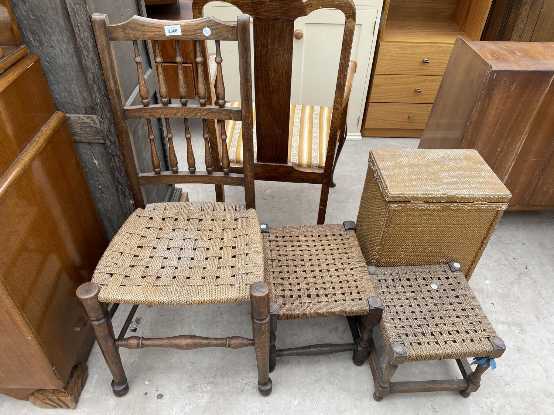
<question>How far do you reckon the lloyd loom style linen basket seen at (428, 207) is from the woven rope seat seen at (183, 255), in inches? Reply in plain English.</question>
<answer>The straight-line distance between the lloyd loom style linen basket seen at (428, 207) and the woven rope seat seen at (183, 255) is 26.6 inches.</answer>
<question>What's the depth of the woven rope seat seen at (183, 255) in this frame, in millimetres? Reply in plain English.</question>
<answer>The woven rope seat seen at (183, 255) sits 1374 millimetres from the camera.</answer>
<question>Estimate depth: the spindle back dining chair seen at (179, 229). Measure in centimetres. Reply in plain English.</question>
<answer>The estimated depth of the spindle back dining chair seen at (179, 229) from the camera is 144.7 centimetres.</answer>
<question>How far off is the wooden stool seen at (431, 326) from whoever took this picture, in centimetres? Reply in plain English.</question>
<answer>The depth of the wooden stool seen at (431, 326) is 140.8 centimetres.</answer>
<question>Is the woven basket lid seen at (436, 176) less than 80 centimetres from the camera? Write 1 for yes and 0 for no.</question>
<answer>0</answer>
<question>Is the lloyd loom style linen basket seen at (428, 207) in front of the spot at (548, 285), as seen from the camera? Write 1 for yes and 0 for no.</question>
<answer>1</answer>
